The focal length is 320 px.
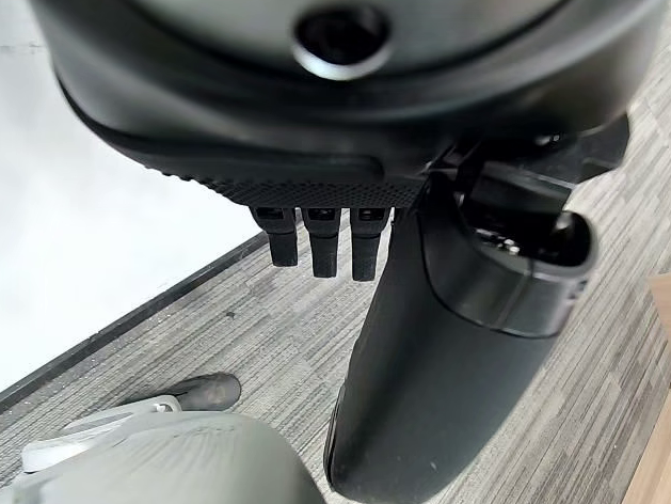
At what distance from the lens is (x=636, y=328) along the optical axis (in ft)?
3.222

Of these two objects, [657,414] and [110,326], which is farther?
[657,414]

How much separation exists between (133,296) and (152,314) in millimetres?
52

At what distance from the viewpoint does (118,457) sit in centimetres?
12.3

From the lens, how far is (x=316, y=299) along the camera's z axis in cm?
63.0

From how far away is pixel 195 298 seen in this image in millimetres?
568

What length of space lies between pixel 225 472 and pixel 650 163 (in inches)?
68.73

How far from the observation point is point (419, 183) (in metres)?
0.062

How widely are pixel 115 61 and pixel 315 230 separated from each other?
94 millimetres

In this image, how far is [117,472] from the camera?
11.7 centimetres

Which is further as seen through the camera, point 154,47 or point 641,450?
point 641,450

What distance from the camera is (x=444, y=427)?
0.062 meters

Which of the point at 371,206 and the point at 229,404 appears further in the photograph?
the point at 229,404

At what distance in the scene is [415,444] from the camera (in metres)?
0.066

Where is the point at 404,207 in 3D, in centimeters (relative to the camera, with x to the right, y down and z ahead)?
(1.6, -1.0, 7.4)

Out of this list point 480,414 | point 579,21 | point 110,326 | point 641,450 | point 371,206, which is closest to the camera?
point 579,21

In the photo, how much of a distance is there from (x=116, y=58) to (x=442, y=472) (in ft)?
0.306

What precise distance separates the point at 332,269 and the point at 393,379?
0.381 feet

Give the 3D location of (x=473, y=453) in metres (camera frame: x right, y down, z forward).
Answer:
(0.030, 0.044, 0.069)

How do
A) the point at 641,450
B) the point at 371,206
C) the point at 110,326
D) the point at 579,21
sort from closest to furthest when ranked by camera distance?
the point at 579,21, the point at 371,206, the point at 110,326, the point at 641,450

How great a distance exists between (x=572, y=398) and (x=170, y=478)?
1.026 metres

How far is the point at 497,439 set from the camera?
0.705 metres

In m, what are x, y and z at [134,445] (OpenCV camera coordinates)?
(-0.078, 0.075, 0.128)
